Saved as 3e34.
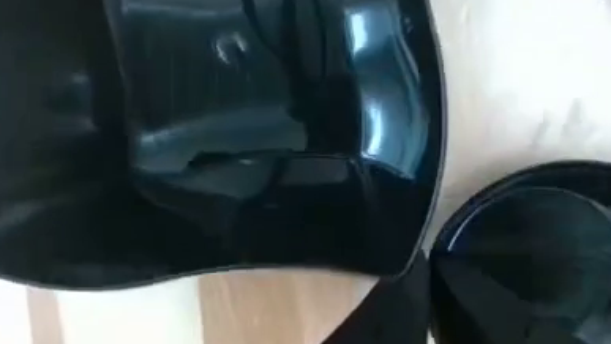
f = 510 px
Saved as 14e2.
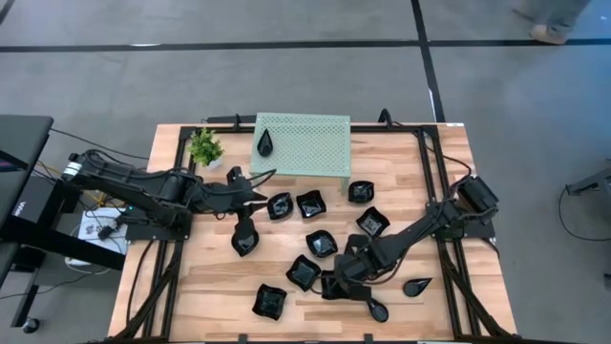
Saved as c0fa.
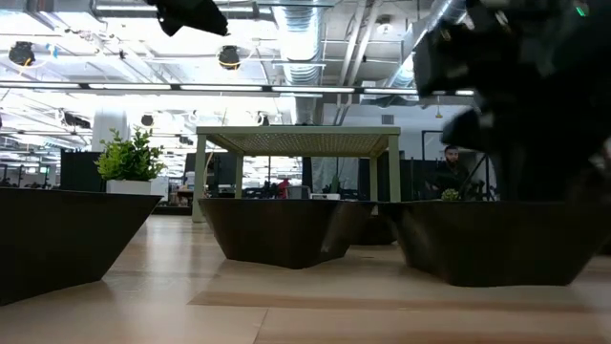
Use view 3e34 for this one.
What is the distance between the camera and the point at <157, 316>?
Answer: around 13.3cm
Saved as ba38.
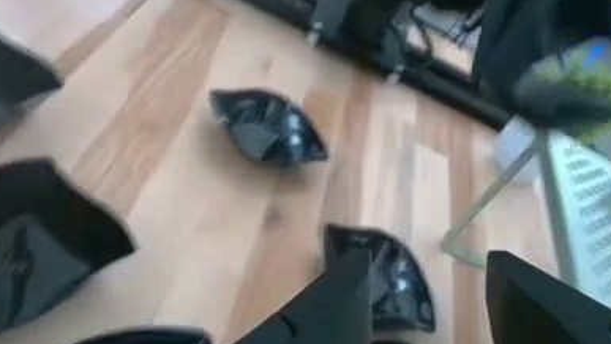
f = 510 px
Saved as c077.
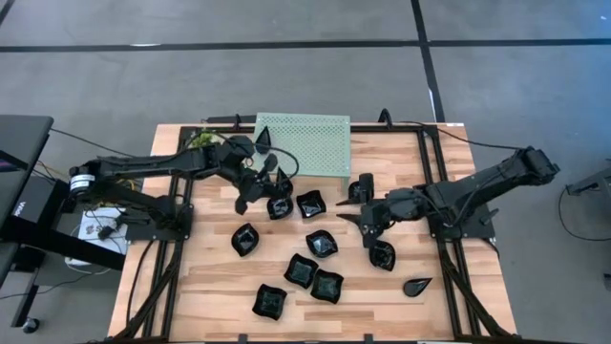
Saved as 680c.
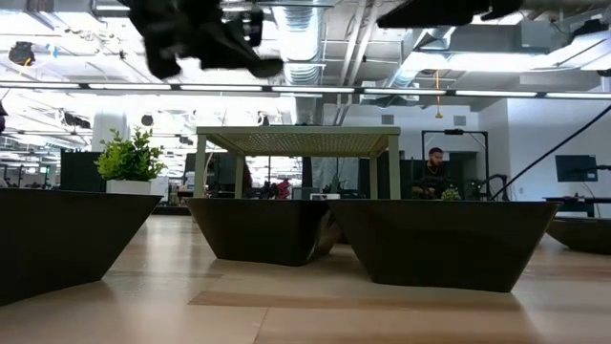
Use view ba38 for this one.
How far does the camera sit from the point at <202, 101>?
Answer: around 47.4cm
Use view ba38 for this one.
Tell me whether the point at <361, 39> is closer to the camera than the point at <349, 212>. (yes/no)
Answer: no
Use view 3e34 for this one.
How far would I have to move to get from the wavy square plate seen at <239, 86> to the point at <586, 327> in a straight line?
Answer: around 9.4cm
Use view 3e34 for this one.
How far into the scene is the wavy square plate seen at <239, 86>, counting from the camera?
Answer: around 11.6cm
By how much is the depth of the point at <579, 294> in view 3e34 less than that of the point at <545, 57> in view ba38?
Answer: 13.6cm
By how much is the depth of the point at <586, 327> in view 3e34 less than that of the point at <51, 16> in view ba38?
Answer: 36.4cm
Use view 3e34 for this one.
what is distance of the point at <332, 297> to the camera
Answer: around 12.3cm
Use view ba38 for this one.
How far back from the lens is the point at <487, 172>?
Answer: around 58.5cm
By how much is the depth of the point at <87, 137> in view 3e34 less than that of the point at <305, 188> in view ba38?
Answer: 32.9cm
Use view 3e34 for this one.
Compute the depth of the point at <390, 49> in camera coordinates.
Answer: around 11.1cm
